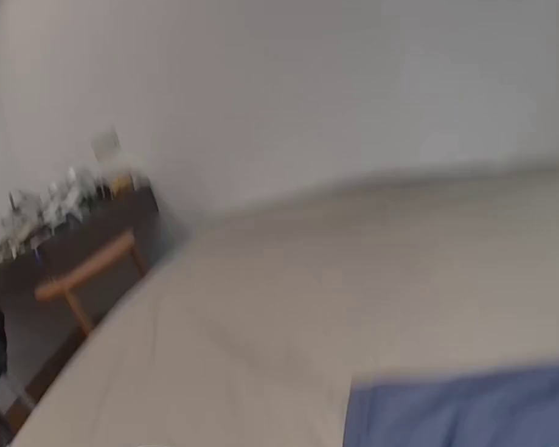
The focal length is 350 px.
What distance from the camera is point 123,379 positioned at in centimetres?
62.2

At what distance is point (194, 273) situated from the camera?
40.21 inches

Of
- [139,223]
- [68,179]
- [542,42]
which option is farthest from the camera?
[139,223]

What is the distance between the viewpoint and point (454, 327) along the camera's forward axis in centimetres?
47.6

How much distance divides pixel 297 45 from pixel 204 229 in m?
0.795

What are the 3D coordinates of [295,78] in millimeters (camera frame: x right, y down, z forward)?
(38, -551, 1258)

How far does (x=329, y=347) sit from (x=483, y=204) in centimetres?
68.0

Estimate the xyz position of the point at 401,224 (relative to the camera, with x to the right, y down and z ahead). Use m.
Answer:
(0.334, -0.004, 0.913)

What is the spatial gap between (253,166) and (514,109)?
1.046m

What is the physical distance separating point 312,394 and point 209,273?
1.975ft

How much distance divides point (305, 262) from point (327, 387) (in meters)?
0.431

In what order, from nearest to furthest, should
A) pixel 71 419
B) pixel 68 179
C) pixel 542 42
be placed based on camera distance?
pixel 71 419 < pixel 542 42 < pixel 68 179

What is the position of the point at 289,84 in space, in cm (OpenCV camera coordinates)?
(1.9, -53.1, 127.2)

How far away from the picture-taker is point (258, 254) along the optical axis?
100.3cm

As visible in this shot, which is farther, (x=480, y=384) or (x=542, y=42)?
(x=542, y=42)

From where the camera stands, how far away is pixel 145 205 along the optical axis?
1.555m

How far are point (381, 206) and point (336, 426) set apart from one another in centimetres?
80.9

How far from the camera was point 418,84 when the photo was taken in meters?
1.138

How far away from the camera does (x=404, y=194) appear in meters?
1.132

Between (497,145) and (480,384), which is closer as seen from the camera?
(480,384)

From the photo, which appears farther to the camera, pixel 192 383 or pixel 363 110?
pixel 363 110

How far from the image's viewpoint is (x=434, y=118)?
1164 millimetres

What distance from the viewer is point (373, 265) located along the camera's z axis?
74.6cm
